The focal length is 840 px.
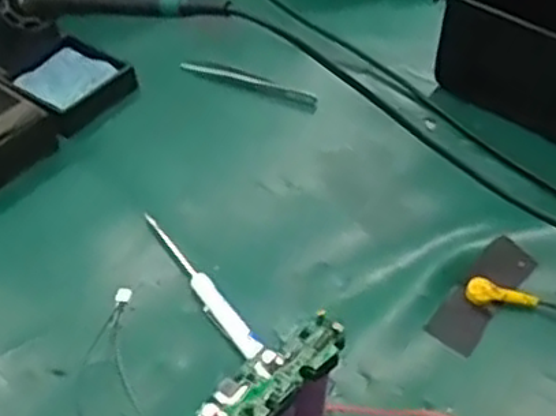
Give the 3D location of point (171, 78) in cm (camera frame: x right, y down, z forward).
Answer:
(-7.8, -9.6, 62.1)

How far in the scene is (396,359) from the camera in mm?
451

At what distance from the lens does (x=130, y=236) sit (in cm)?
50.8

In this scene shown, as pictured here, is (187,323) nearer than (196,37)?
Yes

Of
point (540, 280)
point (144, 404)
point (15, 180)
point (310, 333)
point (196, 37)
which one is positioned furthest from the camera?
point (196, 37)

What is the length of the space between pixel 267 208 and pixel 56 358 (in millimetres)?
160

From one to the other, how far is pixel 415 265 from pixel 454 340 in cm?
5.2

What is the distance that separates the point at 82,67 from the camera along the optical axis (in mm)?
608

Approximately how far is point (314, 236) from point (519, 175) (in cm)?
14.6

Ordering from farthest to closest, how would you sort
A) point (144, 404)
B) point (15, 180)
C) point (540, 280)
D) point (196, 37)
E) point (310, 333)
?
1. point (196, 37)
2. point (15, 180)
3. point (540, 280)
4. point (144, 404)
5. point (310, 333)

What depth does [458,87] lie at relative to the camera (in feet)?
1.92

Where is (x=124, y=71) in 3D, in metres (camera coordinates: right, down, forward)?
(-0.109, -0.097, 0.601)

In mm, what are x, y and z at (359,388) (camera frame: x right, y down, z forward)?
(43, 95, 441)

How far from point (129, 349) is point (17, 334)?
0.06 meters

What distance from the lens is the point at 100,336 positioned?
459 mm

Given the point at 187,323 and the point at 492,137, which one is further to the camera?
the point at 492,137

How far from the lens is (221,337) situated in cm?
45.7

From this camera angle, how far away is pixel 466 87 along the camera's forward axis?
581mm

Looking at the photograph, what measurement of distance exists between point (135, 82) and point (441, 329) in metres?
0.29

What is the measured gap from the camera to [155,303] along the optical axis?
0.48m

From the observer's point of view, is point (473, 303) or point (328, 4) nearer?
point (473, 303)

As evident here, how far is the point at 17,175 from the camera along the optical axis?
0.54m

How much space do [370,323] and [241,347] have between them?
7.4 centimetres
